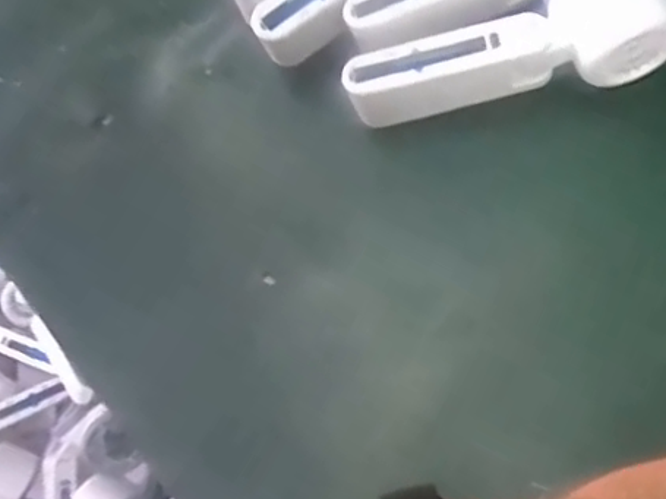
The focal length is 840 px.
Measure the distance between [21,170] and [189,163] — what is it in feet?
0.267

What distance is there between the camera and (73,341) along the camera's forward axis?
428 millimetres

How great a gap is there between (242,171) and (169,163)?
0.120 feet

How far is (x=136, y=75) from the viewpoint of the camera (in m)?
0.467

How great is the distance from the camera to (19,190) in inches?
17.69

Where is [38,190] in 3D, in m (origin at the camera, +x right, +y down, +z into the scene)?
(-0.141, -0.029, 0.446)

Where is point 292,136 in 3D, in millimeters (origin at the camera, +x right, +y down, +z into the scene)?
(-20, -59, 447)

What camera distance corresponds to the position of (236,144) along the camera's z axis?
0.449 m

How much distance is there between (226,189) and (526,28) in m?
0.170

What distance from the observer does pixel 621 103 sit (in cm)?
41.9

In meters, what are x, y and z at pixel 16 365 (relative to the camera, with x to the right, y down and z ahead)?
(-0.299, 0.111, 0.893)

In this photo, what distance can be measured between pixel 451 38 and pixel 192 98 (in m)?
0.142

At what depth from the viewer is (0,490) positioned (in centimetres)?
84.9

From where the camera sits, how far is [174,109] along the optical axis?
1.490 ft

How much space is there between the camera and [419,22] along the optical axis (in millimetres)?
424

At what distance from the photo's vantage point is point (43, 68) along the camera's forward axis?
47.7 centimetres
